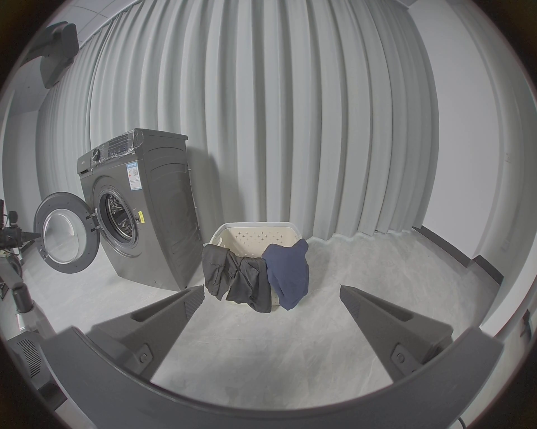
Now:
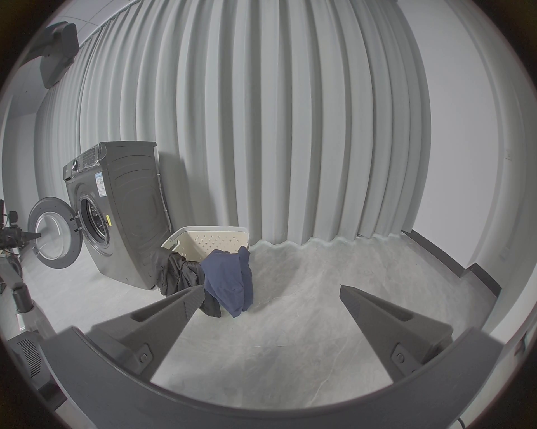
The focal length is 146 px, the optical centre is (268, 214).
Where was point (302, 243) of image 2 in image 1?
[327, 239]
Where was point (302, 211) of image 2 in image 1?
[329, 208]
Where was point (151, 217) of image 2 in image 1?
[183, 214]
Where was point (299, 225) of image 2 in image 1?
[326, 221]
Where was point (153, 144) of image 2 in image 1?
[185, 137]
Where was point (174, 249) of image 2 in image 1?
[218, 246]
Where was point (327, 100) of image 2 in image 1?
[353, 105]
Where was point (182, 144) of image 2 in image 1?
[213, 140]
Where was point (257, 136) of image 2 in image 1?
[290, 136]
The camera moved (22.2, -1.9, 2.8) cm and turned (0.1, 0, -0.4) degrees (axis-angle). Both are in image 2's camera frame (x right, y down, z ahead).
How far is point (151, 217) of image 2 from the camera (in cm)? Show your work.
Same point in image 1: (183, 214)
Lens distortion: too large to triangulate
Depth by eye ≈ 73.2 cm
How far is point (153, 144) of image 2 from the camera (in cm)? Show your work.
Same point in image 1: (185, 137)
Lens distortion: too large to triangulate
Depth by eye ≈ 70.4 cm
